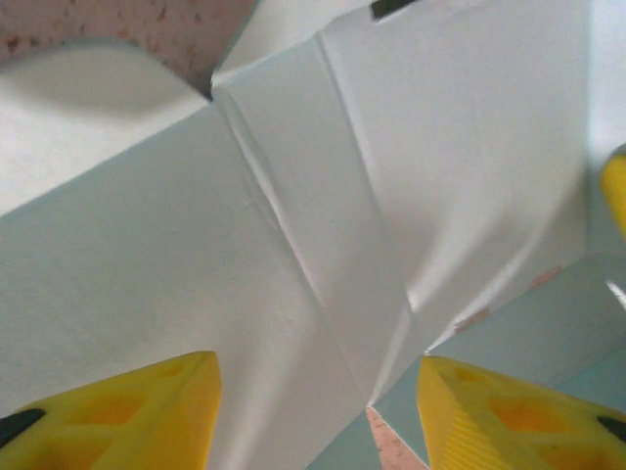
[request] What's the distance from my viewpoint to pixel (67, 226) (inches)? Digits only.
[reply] 3.9
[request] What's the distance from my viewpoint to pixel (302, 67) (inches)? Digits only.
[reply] 4.7
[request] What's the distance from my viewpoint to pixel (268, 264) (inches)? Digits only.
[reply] 5.1
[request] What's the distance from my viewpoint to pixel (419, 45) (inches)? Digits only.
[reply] 5.2
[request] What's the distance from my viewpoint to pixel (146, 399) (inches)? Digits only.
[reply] 2.7
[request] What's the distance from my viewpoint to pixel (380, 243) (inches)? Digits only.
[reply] 6.1
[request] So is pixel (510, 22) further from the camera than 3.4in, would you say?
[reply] yep
